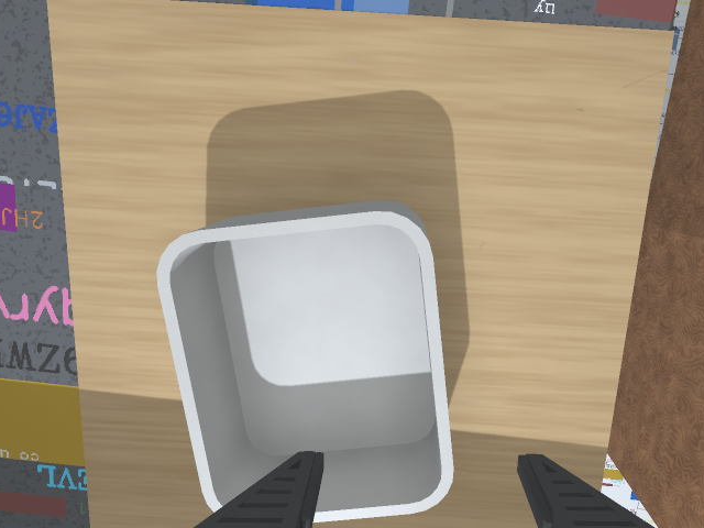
Query: From the wrist cam's point of view, where is the point at (305, 166) relative to the gripper's aim, horizontally and vertically? Round it.
Result: left by 6 centimeters / up by 7 centimeters
Query: how far ahead along the gripper direction is the point at (573, 366)
Round it.
Result: 17 centimeters
Query: How far forward, along the gripper's axis, is the bin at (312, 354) from the tips of the jaws? Round it.
Result: 17 centimeters
Query: What's the distance to the point at (381, 89) from the camera position? Round it.
Result: 29 centimeters
Query: Before approaching the point at (381, 89), how far must I move horizontally and vertically to be lined up? Round it.
Result: left by 1 centimeter / up by 11 centimeters
Query: Estimate the camera's range to the point at (305, 166). Round it.
Result: 30 centimeters
Query: sideways move needed to align with the bin? Round it.
Result: left by 6 centimeters
Query: teleop check: sideways distance from claw to the point at (573, 366)? Round it.
Result: right by 11 centimeters
